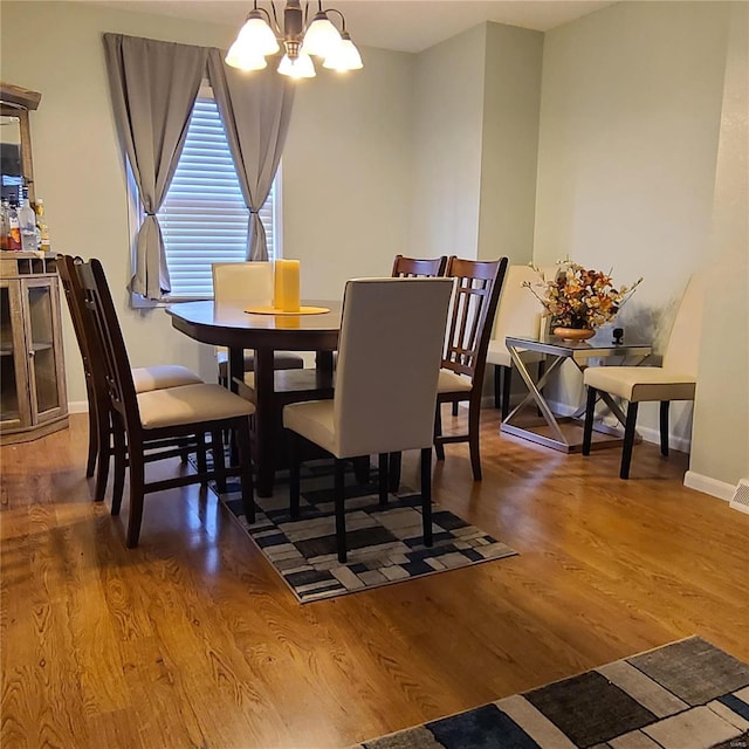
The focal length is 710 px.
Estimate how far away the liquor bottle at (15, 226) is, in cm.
393.0
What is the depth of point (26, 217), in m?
4.039
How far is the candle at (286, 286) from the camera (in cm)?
320.7
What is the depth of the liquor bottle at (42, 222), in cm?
418.4
